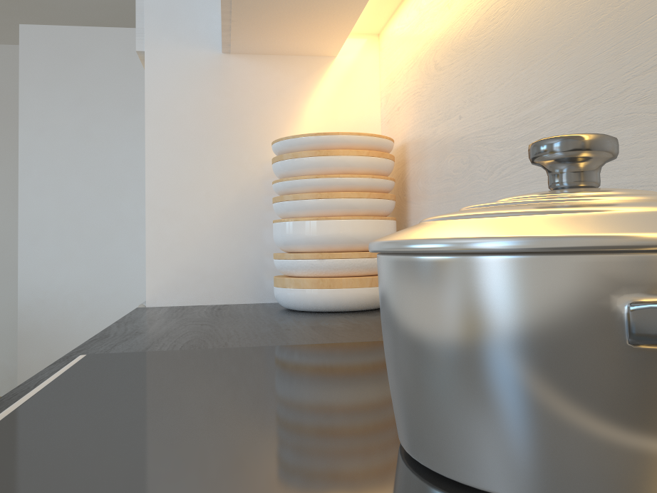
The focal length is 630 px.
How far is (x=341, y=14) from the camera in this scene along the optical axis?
1.26 meters

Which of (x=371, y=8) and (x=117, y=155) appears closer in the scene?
(x=371, y=8)

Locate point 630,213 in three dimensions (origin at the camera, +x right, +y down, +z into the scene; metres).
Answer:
(0.14, -0.02, 0.30)

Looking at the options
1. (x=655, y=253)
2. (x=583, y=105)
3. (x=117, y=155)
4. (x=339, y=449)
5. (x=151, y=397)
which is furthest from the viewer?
(x=117, y=155)

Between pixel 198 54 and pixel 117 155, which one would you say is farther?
pixel 117 155

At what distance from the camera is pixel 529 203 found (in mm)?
345

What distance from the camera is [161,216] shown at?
147 centimetres

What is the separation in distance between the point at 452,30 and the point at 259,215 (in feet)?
2.16

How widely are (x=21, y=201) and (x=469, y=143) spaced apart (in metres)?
3.25

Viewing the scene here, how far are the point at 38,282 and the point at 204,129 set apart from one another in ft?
8.37

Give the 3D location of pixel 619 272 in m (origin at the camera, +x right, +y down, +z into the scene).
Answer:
(0.13, 0.01, 0.28)

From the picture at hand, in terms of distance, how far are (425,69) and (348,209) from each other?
309 millimetres

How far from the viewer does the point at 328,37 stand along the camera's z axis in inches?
54.9

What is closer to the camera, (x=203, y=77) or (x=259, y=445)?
(x=259, y=445)

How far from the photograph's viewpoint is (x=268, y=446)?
1.35 feet

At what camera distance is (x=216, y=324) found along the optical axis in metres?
1.10

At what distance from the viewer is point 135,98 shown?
12.1 feet

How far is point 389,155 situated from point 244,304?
19.6 inches

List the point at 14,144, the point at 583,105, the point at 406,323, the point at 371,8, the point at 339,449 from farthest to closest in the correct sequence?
the point at 14,144 > the point at 371,8 > the point at 583,105 > the point at 339,449 > the point at 406,323

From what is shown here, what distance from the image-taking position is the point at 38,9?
13.6 feet

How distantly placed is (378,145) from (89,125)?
284 centimetres

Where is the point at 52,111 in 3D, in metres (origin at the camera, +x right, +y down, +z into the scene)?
(-1.60, -0.78, 3.61)

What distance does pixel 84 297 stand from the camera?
3.64 meters
